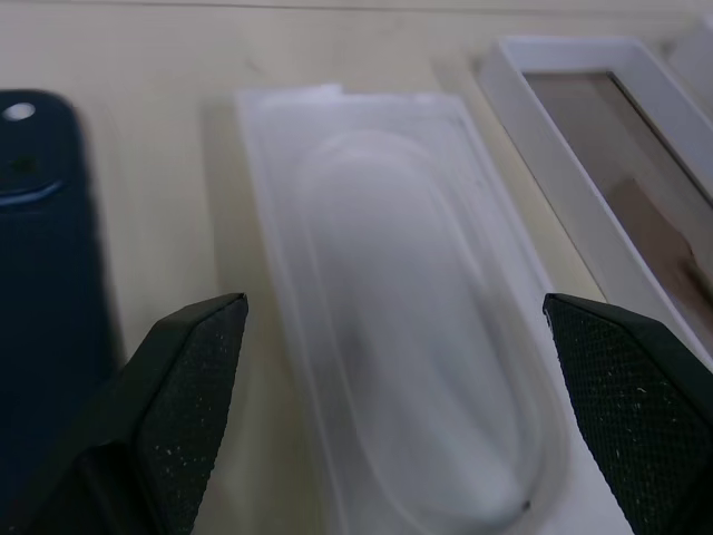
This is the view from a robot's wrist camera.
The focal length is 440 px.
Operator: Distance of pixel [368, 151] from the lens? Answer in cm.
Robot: 16.1 cm
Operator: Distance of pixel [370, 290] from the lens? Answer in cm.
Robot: 13.1 cm
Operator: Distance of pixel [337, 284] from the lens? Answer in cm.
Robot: 12.9 cm
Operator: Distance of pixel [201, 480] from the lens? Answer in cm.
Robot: 7.3 cm
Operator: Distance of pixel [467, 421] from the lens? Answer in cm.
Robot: 12.1 cm
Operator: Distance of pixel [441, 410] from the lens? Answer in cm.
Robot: 12.1 cm
